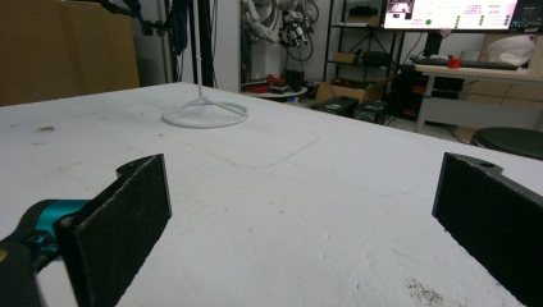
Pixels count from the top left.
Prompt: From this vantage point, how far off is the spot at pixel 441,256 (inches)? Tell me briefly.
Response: The spot at pixel 441,256 appears at a camera distance of 7.2 in.

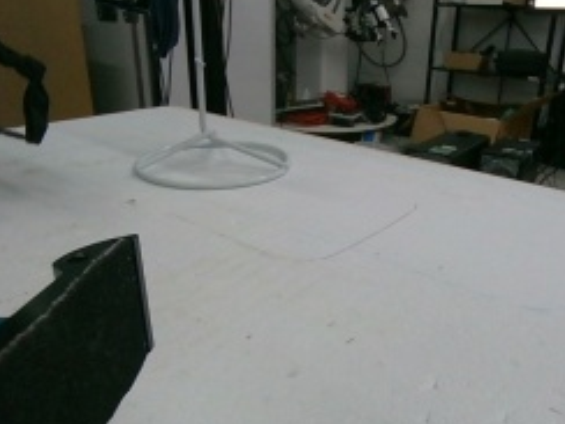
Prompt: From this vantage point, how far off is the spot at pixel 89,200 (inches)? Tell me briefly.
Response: The spot at pixel 89,200 appears at a camera distance of 15.1 in.

